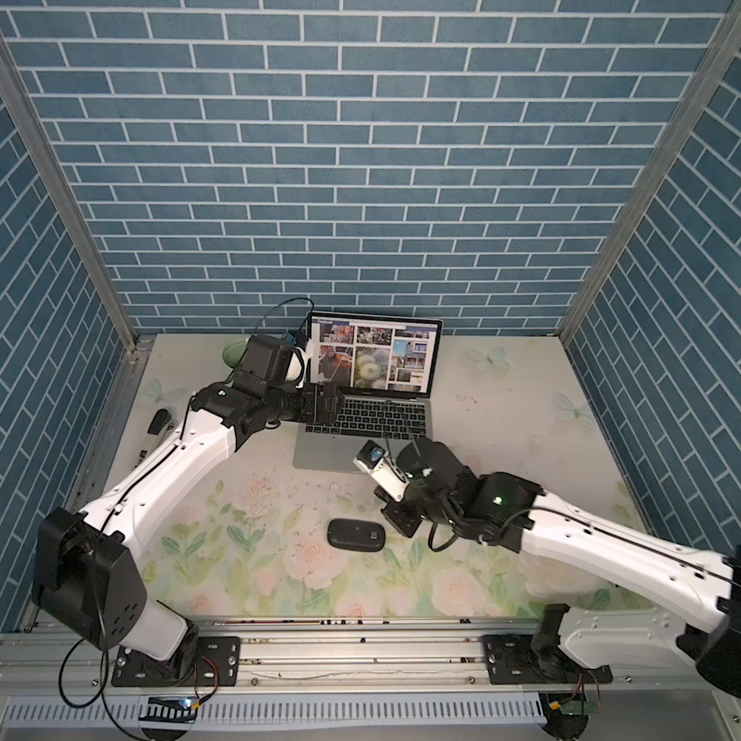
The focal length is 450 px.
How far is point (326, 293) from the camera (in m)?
1.156
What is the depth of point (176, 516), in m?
0.913
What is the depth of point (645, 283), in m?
0.955
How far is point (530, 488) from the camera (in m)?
0.539
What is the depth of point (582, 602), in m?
0.821
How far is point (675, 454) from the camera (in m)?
0.873
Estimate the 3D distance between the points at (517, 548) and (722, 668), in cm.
19.8
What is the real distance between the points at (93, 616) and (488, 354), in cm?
105.1
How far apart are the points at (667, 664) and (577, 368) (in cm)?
84.4
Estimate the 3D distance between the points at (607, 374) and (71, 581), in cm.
114.6
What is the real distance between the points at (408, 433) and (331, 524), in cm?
27.8
